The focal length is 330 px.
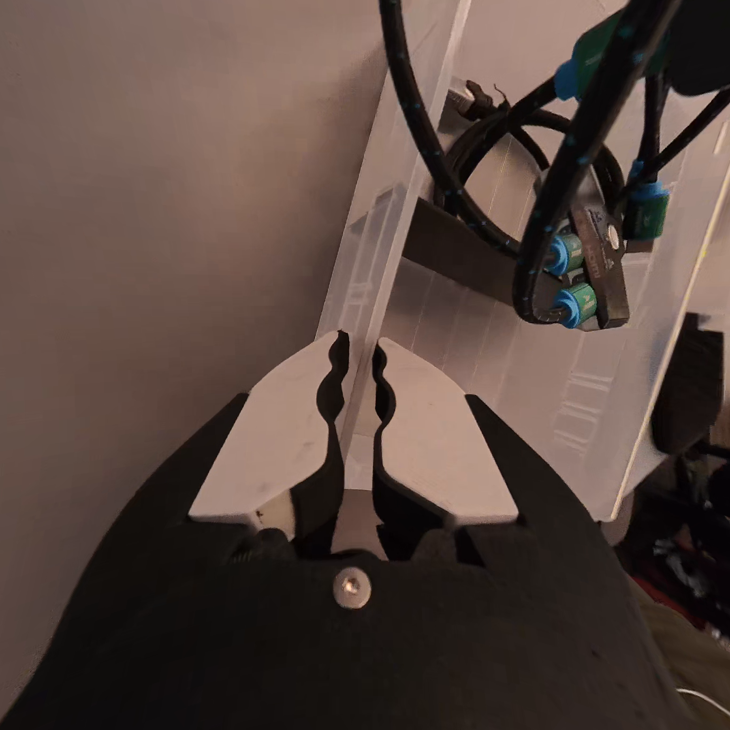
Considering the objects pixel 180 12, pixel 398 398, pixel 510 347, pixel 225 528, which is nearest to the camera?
pixel 225 528

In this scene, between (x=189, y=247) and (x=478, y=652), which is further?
(x=189, y=247)

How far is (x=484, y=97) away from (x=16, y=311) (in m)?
0.284

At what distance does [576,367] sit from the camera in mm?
262

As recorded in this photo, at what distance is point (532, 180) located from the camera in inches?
10.16

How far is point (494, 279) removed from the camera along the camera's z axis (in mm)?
206

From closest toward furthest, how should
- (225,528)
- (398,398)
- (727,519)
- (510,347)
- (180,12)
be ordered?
(225,528) < (398,398) < (180,12) < (510,347) < (727,519)

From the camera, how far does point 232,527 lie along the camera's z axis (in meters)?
0.062

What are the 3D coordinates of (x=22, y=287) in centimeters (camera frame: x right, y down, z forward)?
(-16.4, -3.7, 15.3)

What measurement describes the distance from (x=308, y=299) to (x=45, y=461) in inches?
6.51

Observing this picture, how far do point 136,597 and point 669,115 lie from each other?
415 millimetres

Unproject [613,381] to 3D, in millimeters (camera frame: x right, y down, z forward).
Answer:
(182, 12, 242)

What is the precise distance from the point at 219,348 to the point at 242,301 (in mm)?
32

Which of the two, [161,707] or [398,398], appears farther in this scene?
[398,398]

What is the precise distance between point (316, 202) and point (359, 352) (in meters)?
0.123

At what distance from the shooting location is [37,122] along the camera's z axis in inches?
5.71

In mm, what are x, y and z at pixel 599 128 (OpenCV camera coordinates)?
(44, -45, 61)

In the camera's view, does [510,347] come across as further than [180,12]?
Yes

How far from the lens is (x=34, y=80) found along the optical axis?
0.142m

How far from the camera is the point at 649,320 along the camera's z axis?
0.755ft

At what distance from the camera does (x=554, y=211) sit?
7.9 centimetres

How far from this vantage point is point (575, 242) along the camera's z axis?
0.169 metres

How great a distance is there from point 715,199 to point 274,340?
11.82 inches
